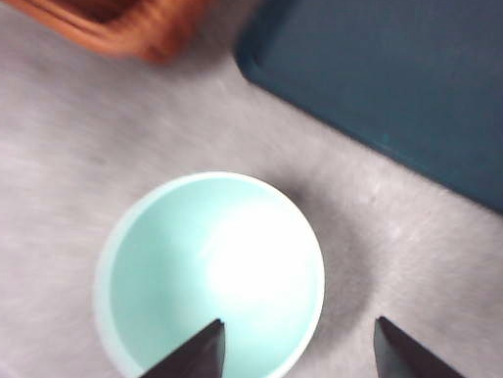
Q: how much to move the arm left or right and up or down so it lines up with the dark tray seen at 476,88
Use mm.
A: Shift 113 mm right and 52 mm up.
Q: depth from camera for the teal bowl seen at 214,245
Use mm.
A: I'd say 288 mm.
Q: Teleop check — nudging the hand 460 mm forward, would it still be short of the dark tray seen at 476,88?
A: No.
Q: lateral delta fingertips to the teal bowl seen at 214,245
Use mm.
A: It comes to 55 mm left.
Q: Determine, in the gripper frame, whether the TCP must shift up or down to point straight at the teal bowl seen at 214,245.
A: You'd move down.
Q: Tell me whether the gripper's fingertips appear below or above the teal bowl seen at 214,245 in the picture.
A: In the picture, the gripper's fingertips are below the teal bowl seen at 214,245.
